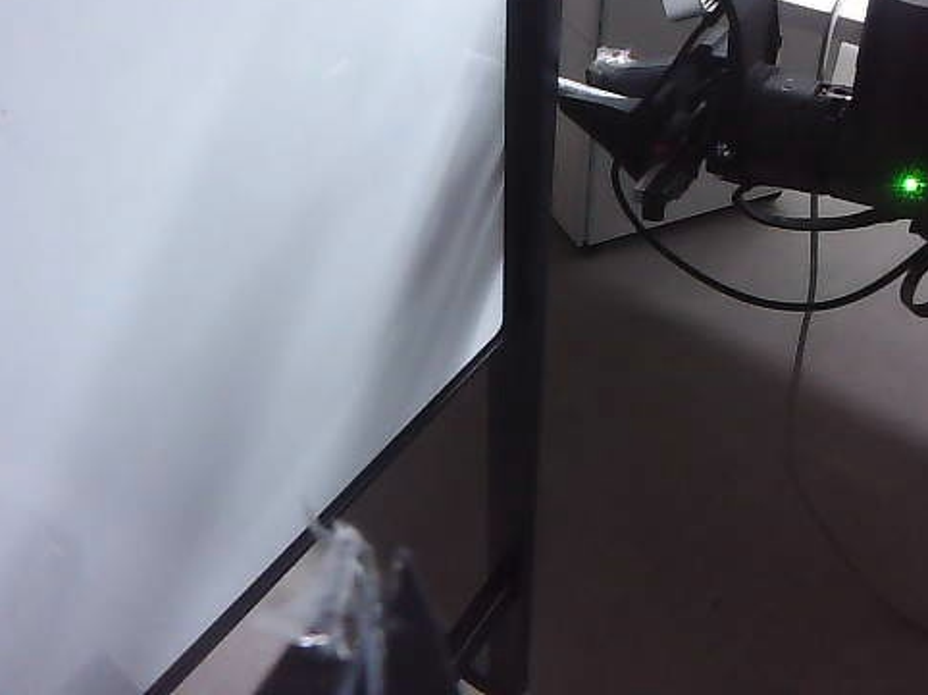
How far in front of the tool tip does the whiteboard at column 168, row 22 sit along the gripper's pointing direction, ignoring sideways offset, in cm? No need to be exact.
24 cm
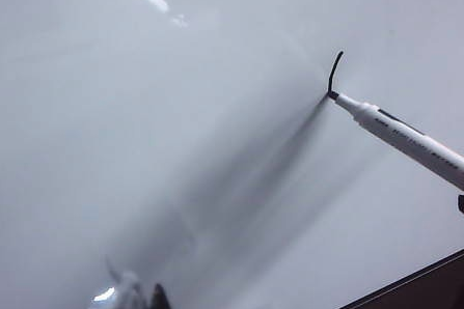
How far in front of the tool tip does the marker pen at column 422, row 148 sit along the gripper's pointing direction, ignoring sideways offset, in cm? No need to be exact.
15 cm
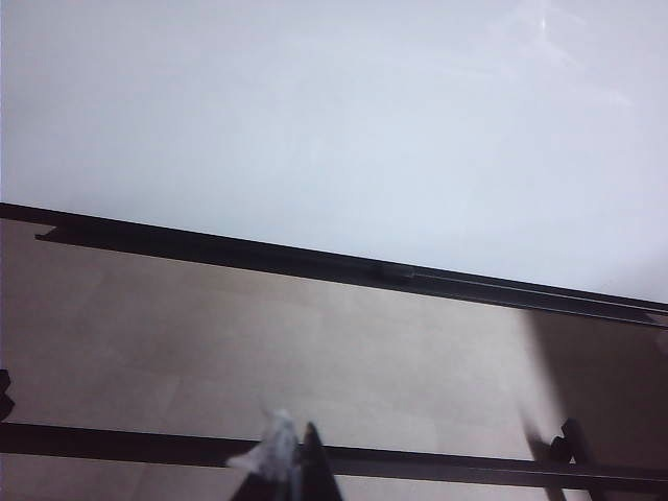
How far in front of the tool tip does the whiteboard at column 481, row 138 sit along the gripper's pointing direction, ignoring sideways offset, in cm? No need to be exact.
33 cm
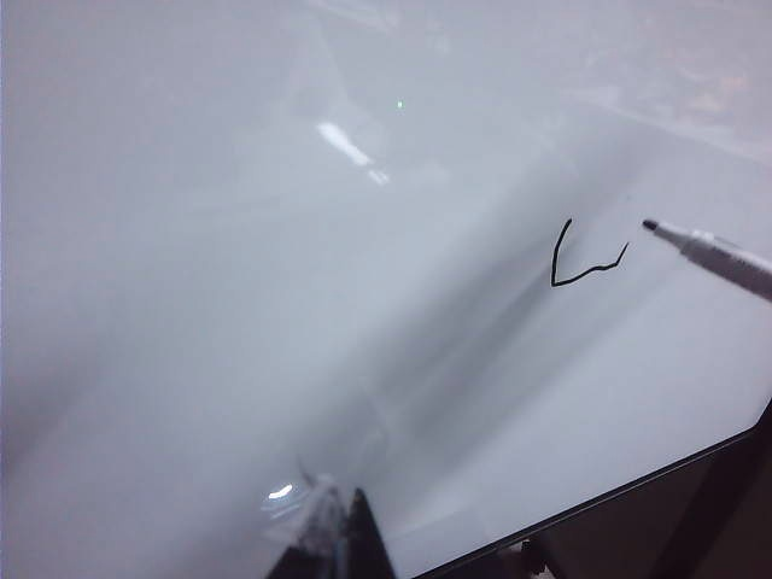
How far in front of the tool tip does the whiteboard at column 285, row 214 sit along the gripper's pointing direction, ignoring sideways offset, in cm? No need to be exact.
14 cm
